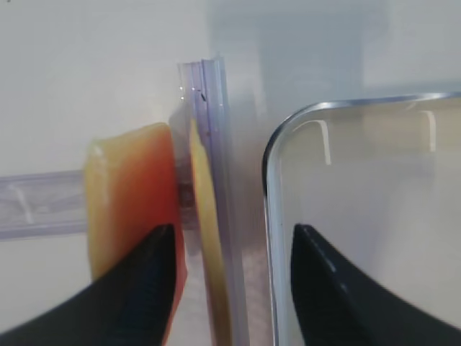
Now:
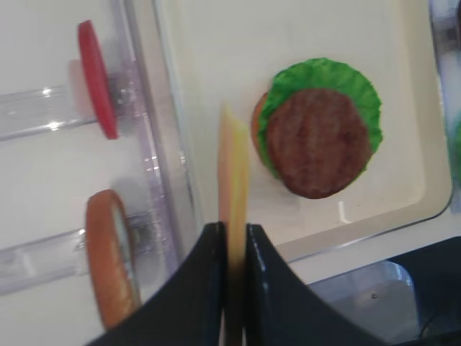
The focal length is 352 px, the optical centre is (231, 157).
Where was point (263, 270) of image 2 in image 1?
on the gripper
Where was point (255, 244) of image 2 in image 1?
on the gripper
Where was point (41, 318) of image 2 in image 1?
out of view
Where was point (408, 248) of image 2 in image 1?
out of view
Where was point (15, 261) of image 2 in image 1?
out of view
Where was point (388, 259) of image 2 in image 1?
out of view
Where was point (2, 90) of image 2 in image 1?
out of view
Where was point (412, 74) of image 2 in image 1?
out of view
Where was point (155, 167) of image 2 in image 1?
out of view
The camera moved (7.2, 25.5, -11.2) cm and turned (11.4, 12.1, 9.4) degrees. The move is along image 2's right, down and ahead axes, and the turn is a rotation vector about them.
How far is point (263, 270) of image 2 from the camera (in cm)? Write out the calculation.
In image 1: it moves with the camera, so can't triangulate
Depth by eye ≈ 8.6 cm
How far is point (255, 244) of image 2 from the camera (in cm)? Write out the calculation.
In image 1: it moves with the camera, so can't triangulate
Depth by eye ≈ 9.9 cm
